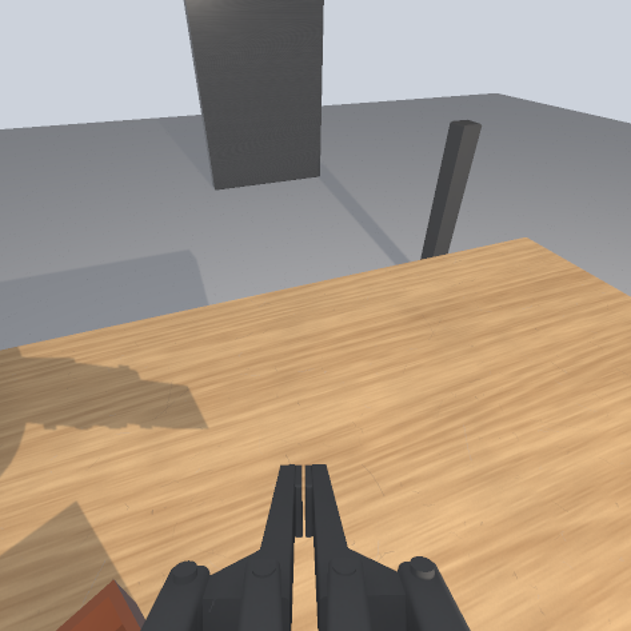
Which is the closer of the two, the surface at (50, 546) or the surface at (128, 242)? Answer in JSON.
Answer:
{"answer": "surface at (50, 546)"}
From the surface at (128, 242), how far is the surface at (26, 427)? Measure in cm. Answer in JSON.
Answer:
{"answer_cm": 177.0}
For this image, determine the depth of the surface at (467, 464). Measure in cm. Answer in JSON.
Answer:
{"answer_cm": 18.7}
